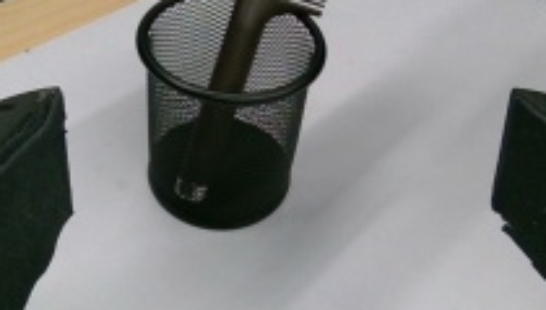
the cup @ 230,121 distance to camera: 9.8in
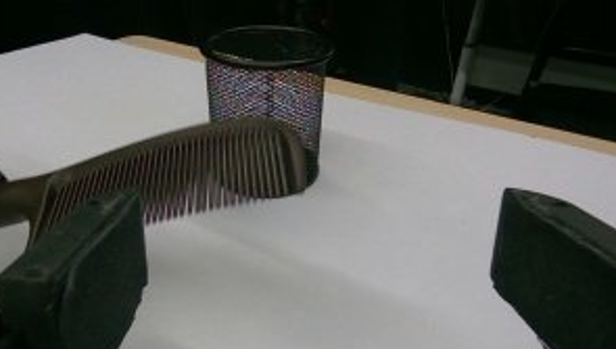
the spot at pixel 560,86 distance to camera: 46.5in
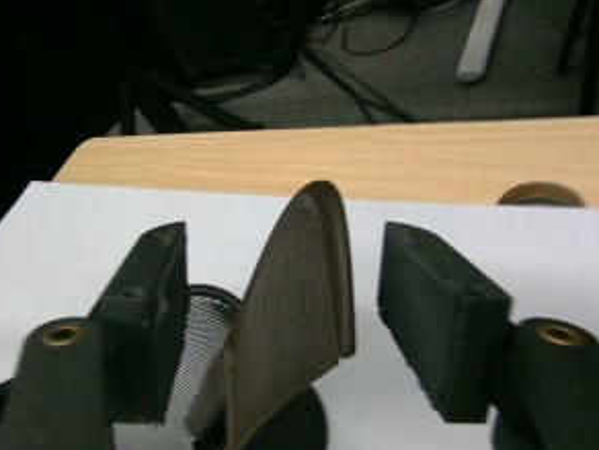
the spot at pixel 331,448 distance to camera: 9.4in
